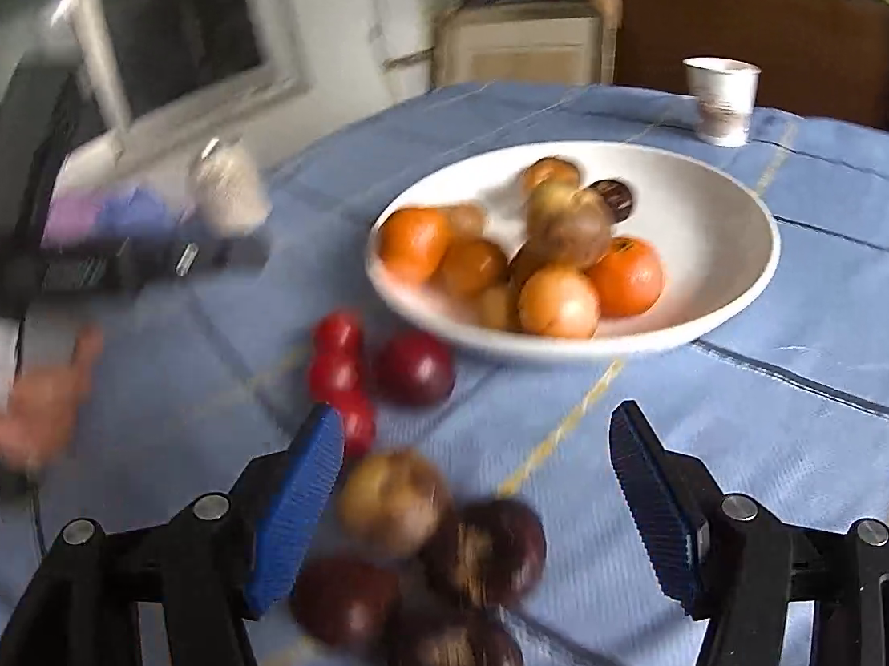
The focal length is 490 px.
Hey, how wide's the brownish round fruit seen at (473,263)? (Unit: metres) 0.038m.
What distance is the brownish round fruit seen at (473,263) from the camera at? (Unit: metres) 0.269m.
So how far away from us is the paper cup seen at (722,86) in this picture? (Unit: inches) 16.6in.
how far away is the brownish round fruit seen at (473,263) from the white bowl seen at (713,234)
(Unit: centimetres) 16.9cm.
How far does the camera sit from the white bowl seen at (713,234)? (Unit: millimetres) 308mm.
